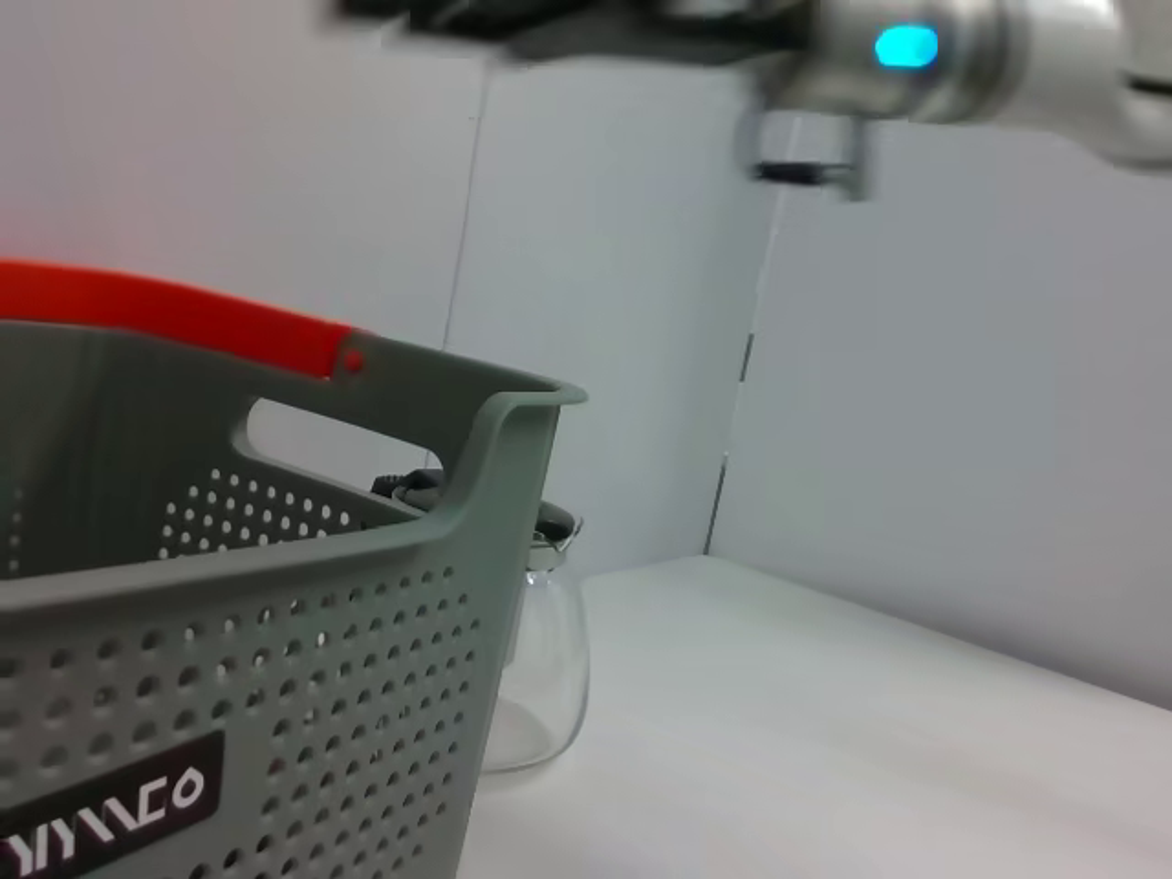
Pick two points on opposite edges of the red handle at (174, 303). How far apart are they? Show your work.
Physical size ≈ 2.4 cm
Edges: (168, 338), (178, 284)
Apparent size = √((178 − 168)² + (338 − 284)²) = 55 px
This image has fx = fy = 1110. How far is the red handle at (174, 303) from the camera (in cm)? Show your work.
Distance = focal length × physical size ÷ apparent size = 1110 × 2.4 ÷ 55 = 48.4 cm
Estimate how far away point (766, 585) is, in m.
0.973
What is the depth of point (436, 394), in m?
0.420
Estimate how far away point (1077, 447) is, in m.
0.882
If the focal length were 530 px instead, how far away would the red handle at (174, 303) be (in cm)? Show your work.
Distance = focal length × physical size ÷ apparent size = 530 × 2.4 ÷ 55 = 23.1 cm
